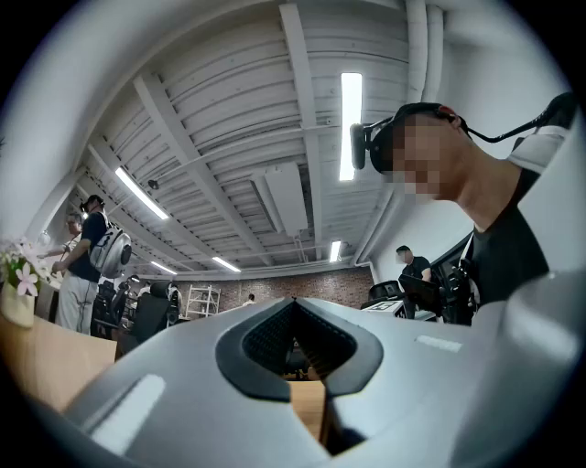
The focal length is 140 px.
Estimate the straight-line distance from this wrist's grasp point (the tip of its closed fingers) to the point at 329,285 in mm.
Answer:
4775

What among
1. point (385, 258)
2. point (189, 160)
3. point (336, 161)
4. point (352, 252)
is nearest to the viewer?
point (189, 160)

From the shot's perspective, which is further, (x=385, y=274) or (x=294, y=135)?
(x=385, y=274)

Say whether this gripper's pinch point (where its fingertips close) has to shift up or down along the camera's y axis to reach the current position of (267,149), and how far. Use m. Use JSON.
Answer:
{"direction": "up", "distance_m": 1.323}

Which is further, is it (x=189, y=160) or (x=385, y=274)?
(x=385, y=274)

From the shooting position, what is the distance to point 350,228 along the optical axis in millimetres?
3552

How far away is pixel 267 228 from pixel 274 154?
197.8 centimetres

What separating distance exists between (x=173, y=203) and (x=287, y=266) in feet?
12.575

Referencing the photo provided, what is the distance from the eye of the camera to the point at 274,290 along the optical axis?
451.6 cm

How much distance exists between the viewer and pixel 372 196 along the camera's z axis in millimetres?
2647

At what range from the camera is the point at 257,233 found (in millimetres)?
3695

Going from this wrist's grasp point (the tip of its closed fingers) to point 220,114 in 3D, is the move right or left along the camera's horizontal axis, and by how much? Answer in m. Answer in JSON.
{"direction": "left", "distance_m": 0.967}

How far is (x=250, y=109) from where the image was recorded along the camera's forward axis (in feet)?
4.577

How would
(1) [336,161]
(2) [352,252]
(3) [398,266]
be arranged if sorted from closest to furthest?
(1) [336,161]
(3) [398,266]
(2) [352,252]

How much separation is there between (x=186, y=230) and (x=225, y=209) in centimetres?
184.0

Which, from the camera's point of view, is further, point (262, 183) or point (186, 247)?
point (186, 247)

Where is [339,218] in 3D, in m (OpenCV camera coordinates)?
(1.145, -0.328, 3.244)

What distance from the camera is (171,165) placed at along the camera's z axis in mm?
1837

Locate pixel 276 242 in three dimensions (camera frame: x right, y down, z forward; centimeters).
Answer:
(-44.9, 30.9, 407.9)

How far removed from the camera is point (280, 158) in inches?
80.71

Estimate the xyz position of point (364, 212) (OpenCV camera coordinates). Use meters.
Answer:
(1.740, -0.476, 3.063)

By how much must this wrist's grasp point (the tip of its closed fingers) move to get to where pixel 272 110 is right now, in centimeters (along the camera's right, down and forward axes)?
(-26.2, -164.4, 132.7)

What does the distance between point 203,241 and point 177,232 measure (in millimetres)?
934

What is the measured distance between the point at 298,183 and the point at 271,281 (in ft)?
12.220

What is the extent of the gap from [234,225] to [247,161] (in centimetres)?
139.9

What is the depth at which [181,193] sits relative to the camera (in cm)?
235.7

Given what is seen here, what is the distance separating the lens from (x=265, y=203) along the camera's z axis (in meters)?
2.355
